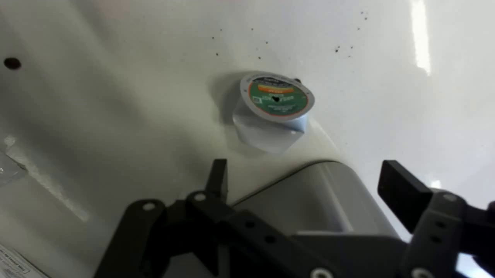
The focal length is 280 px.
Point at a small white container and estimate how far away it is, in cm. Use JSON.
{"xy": [275, 102], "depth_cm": 17.9}
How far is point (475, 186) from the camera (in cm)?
28.7
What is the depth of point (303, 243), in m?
0.09
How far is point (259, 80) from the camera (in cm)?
19.2
